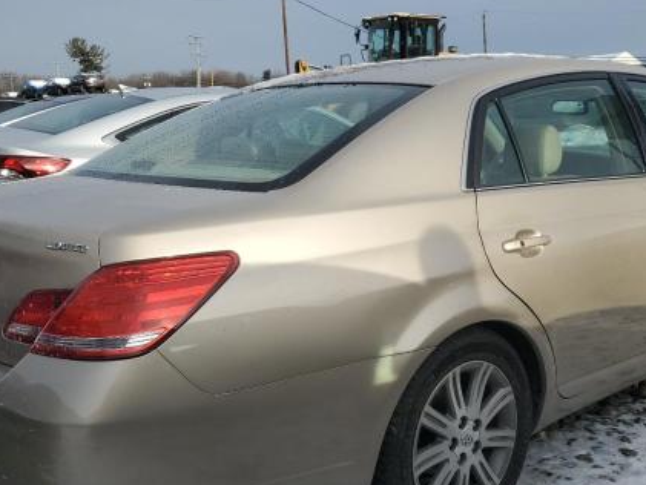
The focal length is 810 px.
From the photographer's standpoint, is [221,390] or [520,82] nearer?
[221,390]

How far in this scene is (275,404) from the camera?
2.08m

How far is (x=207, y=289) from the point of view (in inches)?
78.7

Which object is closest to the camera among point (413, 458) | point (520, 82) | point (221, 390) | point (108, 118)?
point (221, 390)

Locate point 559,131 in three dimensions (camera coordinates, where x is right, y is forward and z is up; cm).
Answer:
(88, 302, 42)

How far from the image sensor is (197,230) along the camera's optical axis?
2058 mm

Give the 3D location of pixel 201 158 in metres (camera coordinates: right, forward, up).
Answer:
(-0.40, 2.72, 0.28)

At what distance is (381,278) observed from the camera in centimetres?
223

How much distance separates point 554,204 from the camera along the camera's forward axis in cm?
278

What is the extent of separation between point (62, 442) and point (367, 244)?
3.06ft

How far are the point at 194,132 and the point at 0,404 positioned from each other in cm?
134

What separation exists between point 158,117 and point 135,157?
330cm

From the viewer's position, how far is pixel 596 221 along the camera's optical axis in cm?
288

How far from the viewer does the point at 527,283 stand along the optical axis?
261 cm

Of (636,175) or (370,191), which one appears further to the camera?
(636,175)

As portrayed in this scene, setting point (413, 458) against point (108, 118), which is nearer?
point (413, 458)

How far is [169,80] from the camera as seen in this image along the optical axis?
251 feet

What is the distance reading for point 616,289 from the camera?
9.66 feet

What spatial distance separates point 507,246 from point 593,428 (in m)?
1.30

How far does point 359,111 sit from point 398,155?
0.96ft

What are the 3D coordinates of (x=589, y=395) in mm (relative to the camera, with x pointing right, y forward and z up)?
(1018, 3025, -581)

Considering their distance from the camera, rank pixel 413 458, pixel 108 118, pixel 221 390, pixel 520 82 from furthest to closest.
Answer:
pixel 108 118 → pixel 520 82 → pixel 413 458 → pixel 221 390

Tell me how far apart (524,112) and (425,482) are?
4.43ft
